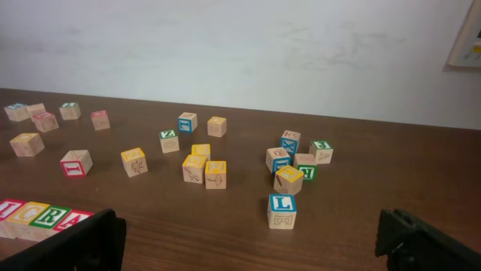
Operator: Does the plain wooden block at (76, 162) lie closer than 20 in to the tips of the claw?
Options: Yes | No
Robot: Yes
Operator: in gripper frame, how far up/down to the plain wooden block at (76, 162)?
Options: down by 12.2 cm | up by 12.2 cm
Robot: down by 12.2 cm
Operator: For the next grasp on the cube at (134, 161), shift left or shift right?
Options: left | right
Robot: left
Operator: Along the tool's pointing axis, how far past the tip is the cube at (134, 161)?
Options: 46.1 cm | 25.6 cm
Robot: 25.6 cm
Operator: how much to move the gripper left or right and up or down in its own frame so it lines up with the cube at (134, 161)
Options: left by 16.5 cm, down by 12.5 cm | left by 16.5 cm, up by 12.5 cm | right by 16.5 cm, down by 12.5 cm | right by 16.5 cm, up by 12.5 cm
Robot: left by 16.5 cm, down by 12.5 cm
